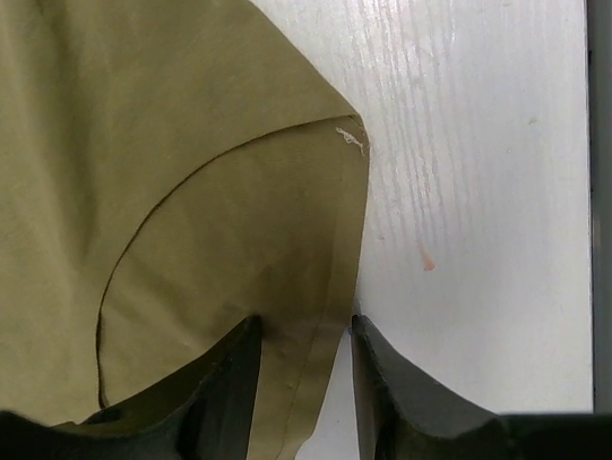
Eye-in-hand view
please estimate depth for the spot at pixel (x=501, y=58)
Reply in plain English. About 12.5 centimeters from the camera.
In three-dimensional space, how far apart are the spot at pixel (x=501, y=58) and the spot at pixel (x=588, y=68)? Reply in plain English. Roughly 2.6 centimeters in a straight line.
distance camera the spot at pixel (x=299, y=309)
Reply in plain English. 14.7 centimeters from the camera.
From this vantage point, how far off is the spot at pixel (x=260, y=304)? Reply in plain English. It's about 14.7 centimeters away.
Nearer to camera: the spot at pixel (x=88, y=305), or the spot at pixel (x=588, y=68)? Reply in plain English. Going with the spot at pixel (x=588, y=68).
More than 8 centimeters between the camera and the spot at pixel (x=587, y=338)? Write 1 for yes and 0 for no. 1
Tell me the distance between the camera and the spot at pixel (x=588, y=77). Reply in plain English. Roughly 12.6 centimeters from the viewpoint.
